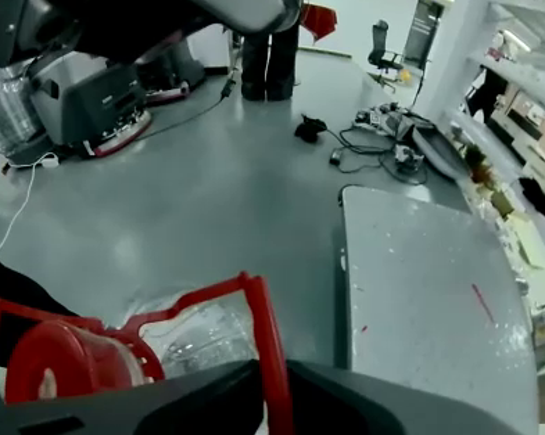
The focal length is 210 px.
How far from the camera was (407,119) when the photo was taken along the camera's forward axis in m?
1.159

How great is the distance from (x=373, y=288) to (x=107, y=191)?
117.9cm

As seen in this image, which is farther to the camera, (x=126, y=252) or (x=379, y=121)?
(x=379, y=121)

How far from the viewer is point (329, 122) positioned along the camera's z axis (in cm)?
140.3

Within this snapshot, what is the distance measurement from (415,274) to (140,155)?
136.7cm

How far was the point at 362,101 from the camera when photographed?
1836 mm

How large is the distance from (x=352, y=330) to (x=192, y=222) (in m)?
0.653

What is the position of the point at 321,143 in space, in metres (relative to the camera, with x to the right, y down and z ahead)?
(0.273, -0.428, 1.187)

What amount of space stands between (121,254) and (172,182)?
40.0 centimetres

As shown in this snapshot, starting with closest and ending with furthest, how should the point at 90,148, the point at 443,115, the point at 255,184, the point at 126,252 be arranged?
the point at 126,252 → the point at 255,184 → the point at 90,148 → the point at 443,115

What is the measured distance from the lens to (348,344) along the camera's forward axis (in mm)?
330

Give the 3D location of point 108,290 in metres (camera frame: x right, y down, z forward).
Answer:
(-0.554, 0.220, 0.568)

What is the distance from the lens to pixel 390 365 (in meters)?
0.299

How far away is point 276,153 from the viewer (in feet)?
3.589

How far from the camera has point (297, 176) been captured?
3.167 ft

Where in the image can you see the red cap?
(65, 360)

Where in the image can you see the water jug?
(190, 329)

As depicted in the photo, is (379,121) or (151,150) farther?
(379,121)

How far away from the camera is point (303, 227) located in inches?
30.08
